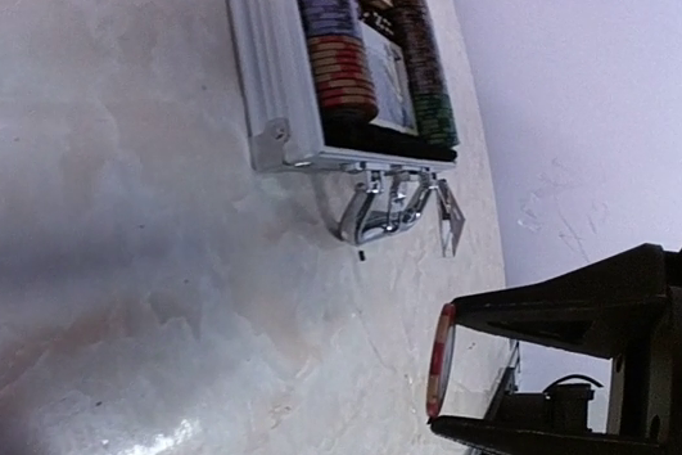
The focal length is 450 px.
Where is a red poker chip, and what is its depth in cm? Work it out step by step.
Pixel: (446, 327)
Endpoints: (432, 418), (449, 304)
Size in the image = sqrt((449 - 432)^2 + (418 - 304)^2) = 115 px
True size ≈ 3.9 cm
Distance from the camera = focal length * true size / size in the image = 450 * 3.9 / 115 = 15.3 cm
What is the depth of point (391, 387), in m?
0.280
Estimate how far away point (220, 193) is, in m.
0.166
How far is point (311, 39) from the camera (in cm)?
16.6
